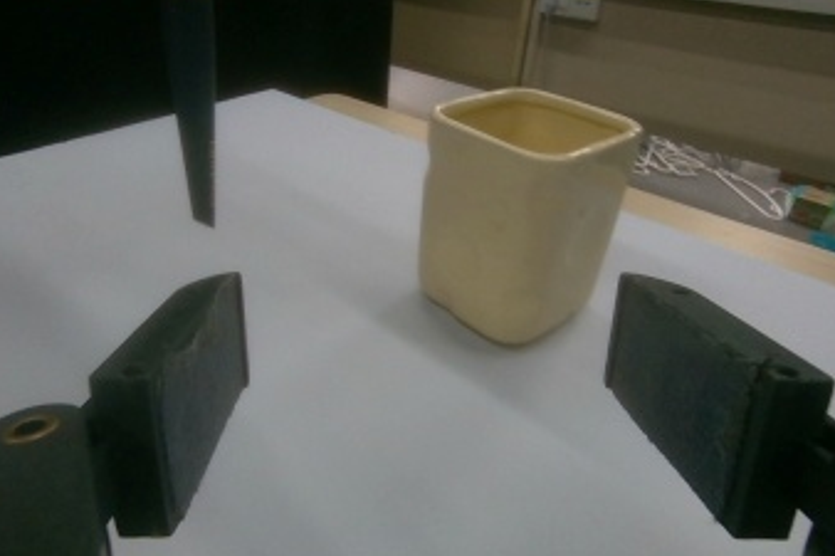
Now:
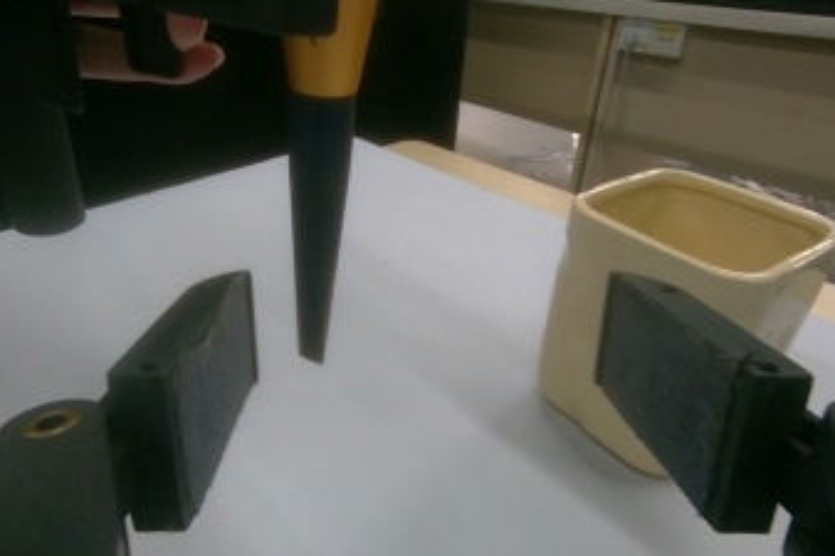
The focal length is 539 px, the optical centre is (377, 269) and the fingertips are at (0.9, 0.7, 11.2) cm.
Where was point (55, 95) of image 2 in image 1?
out of view
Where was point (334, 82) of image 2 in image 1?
out of view
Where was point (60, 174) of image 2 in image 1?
out of view
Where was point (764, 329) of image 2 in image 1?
[576, 208]
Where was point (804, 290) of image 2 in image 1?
[610, 181]
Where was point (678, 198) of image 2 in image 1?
[529, 114]
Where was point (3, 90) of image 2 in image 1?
out of view
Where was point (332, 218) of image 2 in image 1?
[206, 96]
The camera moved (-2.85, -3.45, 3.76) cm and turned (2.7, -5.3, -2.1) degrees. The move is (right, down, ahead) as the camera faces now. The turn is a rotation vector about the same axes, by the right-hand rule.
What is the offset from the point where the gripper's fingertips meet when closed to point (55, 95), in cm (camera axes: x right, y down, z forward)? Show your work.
In image 1: out of view, so can't triangulate
Depth by eye: about 14.3 cm
Right of the camera = (x - centre x) * depth / focal length = (55 - 377) * 14.3 / 539 = -8.5 cm
Down from the camera = (y - centre y) * depth / focal length = (95 - 269) * 14.3 / 539 = -4.6 cm
Offset = (right, down, depth) - fingertips = (-8.5, -4.6, 14.3) - (0.9, 0.7, 11.2) = (-9.4, -5.3, 3.1) cm
Would the fingertips close on that exact spot? no
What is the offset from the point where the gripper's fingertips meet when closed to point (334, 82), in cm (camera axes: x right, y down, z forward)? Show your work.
In image 1: out of view, so can't triangulate
Depth by eye: about 13.0 cm
Right of the camera = (x - centre x) * depth / focal length = (334 - 377) * 13.0 / 539 = -1.0 cm
Down from the camera = (y - centre y) * depth / focal length = (82 - 269) * 13.0 / 539 = -4.5 cm
Offset = (right, down, depth) - fingertips = (-1.0, -4.5, 13.0) - (0.9, 0.7, 11.2) = (-1.9, -5.2, 1.8) cm
Would the fingertips close on that exact spot? no
